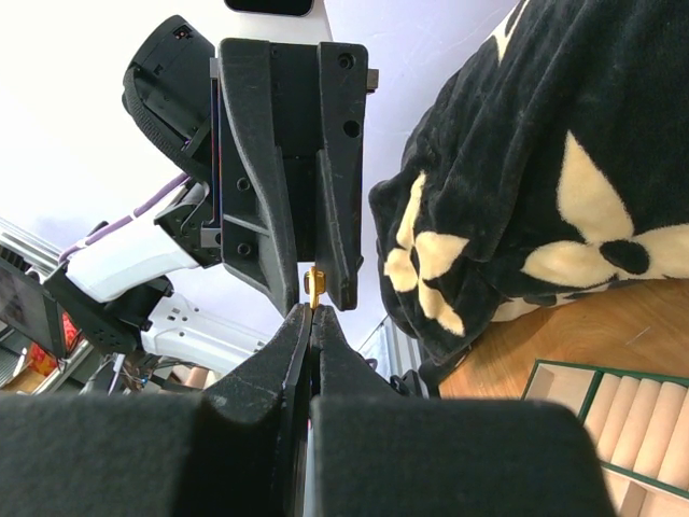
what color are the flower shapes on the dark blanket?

cream or pale yellow

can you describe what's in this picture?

a black gripper in the foreground and another robot arm's gripper meet at a tiny gold-colored item, with a dark flower-patterned blanket and a green-edged box on a wooden surface nearby.

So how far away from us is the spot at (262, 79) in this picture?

about 19.1 centimetres

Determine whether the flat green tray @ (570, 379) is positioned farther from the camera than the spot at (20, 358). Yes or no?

no

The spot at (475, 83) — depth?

about 39.5 centimetres

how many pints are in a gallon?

there are 8 pints in a gallon.

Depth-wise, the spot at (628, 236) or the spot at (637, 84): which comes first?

the spot at (637, 84)

